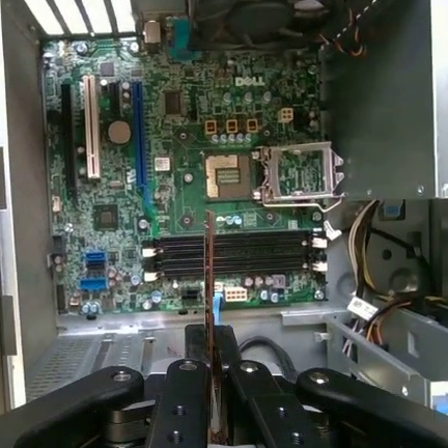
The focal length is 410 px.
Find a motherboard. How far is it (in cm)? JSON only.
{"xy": [166, 133], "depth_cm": 36.4}
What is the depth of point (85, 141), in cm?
35.5
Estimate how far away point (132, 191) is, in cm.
36.6
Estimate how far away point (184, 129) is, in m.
0.365
